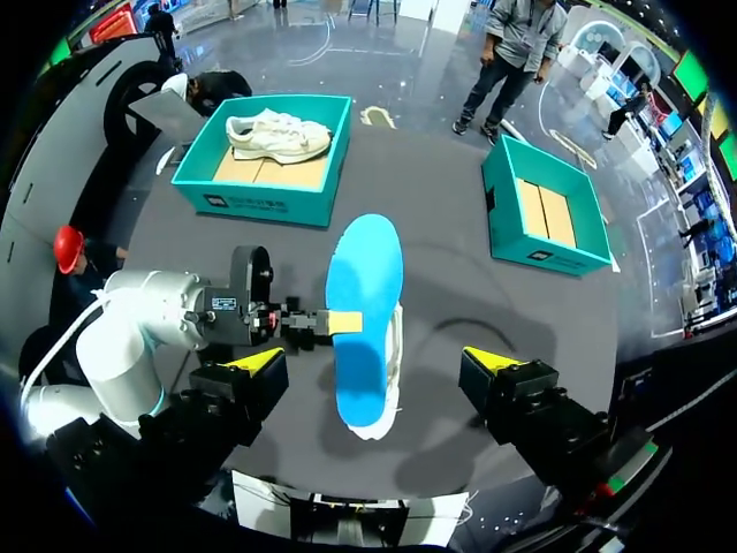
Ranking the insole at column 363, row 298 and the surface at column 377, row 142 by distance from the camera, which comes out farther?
The surface at column 377, row 142

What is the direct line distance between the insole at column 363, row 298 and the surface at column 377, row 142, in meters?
~0.520 m

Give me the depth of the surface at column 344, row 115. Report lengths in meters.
~0.466 m

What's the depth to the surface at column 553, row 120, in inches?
~83.2 in

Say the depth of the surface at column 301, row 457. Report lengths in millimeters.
~384 mm

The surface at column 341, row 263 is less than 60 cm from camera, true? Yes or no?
Yes

